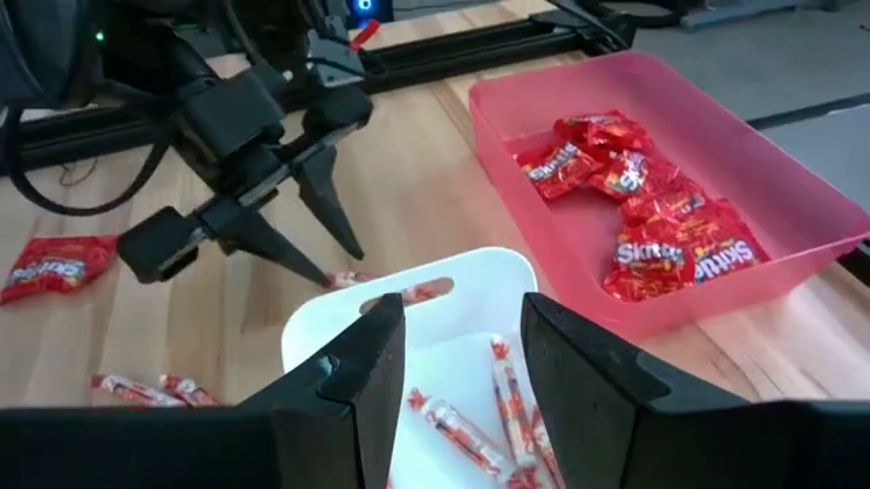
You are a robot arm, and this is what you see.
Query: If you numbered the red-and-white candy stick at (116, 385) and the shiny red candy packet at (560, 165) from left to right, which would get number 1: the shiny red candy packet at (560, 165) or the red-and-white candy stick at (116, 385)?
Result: the red-and-white candy stick
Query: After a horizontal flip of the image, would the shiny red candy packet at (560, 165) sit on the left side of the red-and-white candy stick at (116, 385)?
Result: yes
